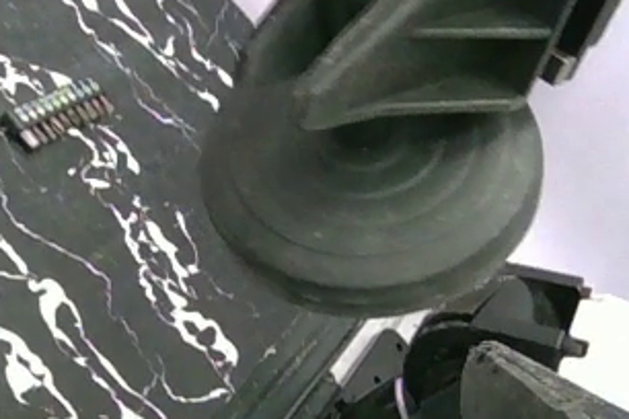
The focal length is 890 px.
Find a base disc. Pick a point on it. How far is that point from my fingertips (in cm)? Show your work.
Where the fingertips would meet: pixel (195, 359), depth ≈ 14.9 cm
Base disc: pixel (375, 218), depth ≈ 26.1 cm
Ahead = object depth − fingertip depth = 26.1 − 14.9 = 11.2 cm
Right of the fingertips ≈ 5.1 cm
Down from the fingertips ≈ -2.8 cm
Distance = √(ahead² + right² + down²) = √(11.2² + 5.1² + (-2.8)²) = 12.6 cm
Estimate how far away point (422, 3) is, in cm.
22.1
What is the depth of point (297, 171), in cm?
27.0
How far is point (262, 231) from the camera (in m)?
0.271
